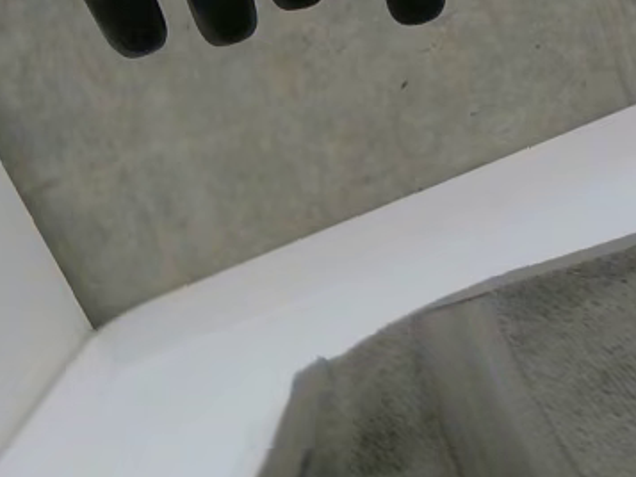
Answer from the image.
Prompt: What's the camera depth reading for the spot at pixel x=250, y=66? Use a full sentence.
Response: From the viewpoint of this photo, the spot at pixel x=250, y=66 is 63.6 centimeters away.

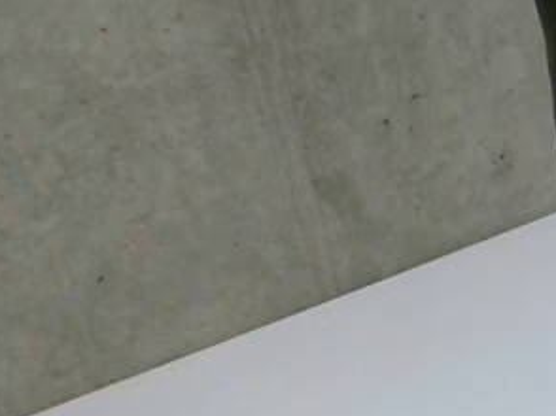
Prompt: What's the camera depth reading for the spot at pixel x=473, y=210? Use a full sentence.
Response: From the viewpoint of this photo, the spot at pixel x=473, y=210 is 78.3 centimeters away.

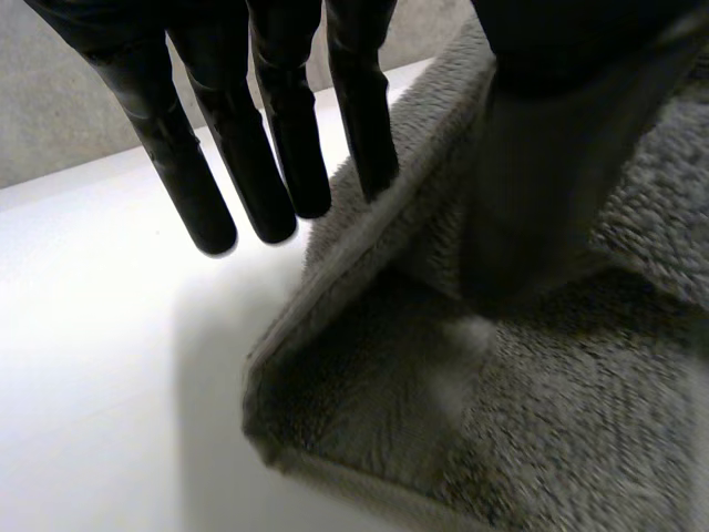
Prompt: What's the camera depth reading for the spot at pixel x=165, y=267? Use a full sentence.
Response: From the viewpoint of this photo, the spot at pixel x=165, y=267 is 32.7 centimeters away.

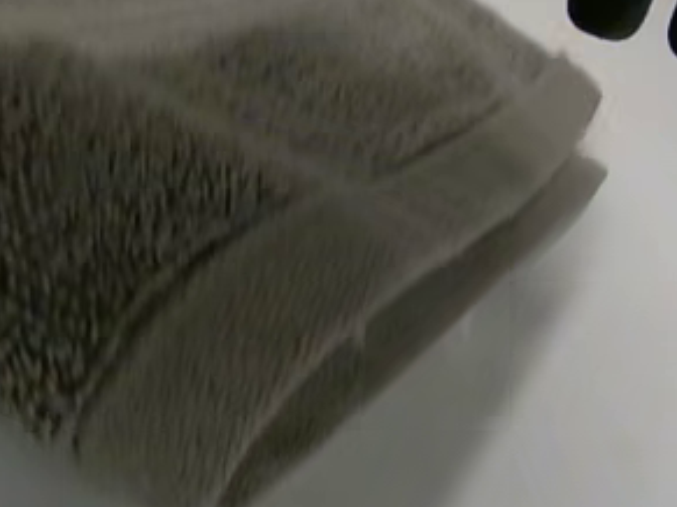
Prompt: What's the camera depth reading for the spot at pixel x=664, y=491? Use a full sentence.
Response: From the viewpoint of this photo, the spot at pixel x=664, y=491 is 20.3 centimeters away.

